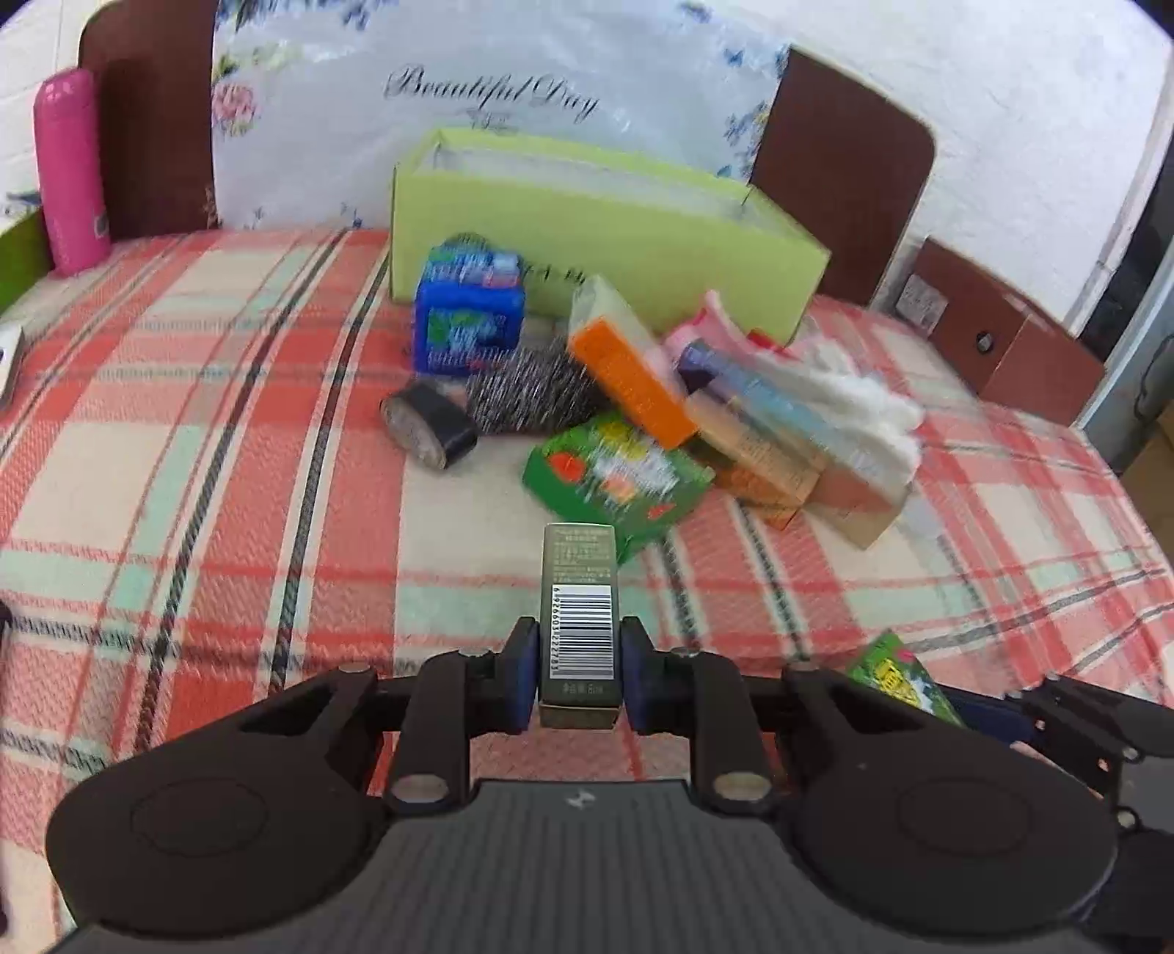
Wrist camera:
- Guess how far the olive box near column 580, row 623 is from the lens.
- about 14.1 cm
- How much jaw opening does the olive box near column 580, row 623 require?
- about 2.1 cm
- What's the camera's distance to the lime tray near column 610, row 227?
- about 29.0 cm
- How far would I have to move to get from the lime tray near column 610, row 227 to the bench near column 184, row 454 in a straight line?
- about 25.9 cm
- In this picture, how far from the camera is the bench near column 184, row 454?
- about 20.7 cm
